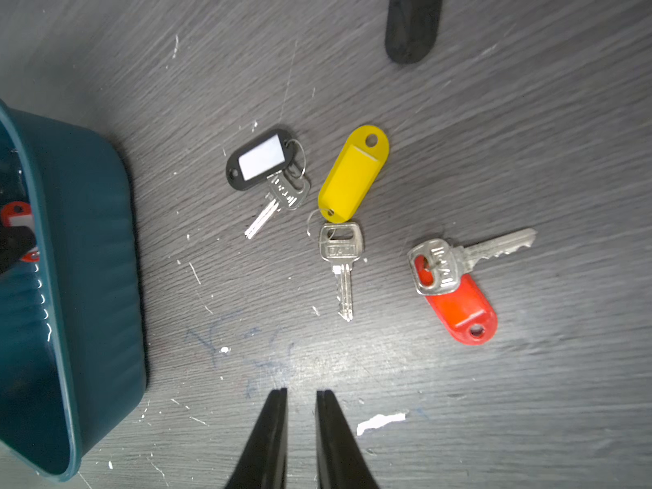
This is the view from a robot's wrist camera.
Are the camera and the spot at x=62, y=277 separated by more than 0.3 metres?
No
What depth does the camera see the spot at x=141, y=353 at?
About 0.219 metres
When you look at this photo, can you tell me which of the two, the spot at x=470, y=256 or the spot at x=87, y=135, is positioned farther away from the camera that took it?
The spot at x=87, y=135
In three-dimensional space, how far apart are the spot at x=62, y=277 and the spot at x=87, y=135?
About 0.093 metres
nearer the camera? the spot at x=13, y=257 or the spot at x=399, y=330
The spot at x=399, y=330
If I drew a straight line from the spot at x=414, y=452 to the spot at x=470, y=256, how long would it be?
About 0.113 metres
